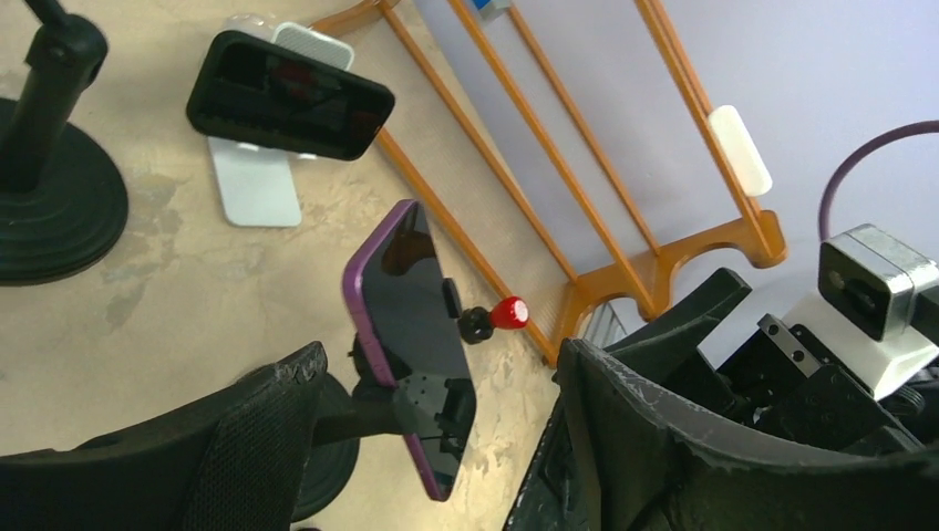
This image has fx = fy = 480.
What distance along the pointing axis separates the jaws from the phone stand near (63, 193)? 13.9 centimetres
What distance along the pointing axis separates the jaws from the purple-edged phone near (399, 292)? 4.5 centimetres
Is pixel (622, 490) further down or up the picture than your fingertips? Down
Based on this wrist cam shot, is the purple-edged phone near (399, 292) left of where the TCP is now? Yep
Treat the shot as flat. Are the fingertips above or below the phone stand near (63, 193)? Below
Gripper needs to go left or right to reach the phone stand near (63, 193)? Left
